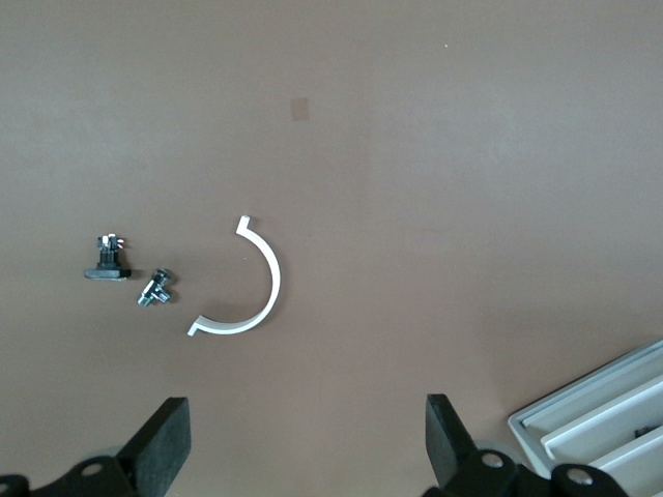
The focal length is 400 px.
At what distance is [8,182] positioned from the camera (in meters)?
0.56

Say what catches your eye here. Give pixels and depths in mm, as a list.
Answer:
- table [308,446]: 635 mm

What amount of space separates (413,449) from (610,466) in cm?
26.9

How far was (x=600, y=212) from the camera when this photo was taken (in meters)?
0.58

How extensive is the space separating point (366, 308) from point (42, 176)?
0.50m

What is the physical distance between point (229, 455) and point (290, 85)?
56.9 centimetres

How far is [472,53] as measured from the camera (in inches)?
21.19

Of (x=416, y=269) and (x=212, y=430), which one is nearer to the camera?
(x=416, y=269)

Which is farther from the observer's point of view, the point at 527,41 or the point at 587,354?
the point at 587,354

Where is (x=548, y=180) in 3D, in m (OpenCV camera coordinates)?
(0.304, -0.103, 0.568)

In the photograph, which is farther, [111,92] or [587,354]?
[587,354]

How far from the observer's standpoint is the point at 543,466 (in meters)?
0.53

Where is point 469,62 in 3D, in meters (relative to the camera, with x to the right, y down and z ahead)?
(0.183, -0.258, 0.540)

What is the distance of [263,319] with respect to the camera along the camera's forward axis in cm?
59.9

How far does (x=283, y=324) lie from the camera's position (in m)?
0.60

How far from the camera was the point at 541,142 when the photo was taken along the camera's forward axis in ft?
1.83

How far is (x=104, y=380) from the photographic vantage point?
0.61 metres

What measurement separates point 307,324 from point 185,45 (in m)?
0.42
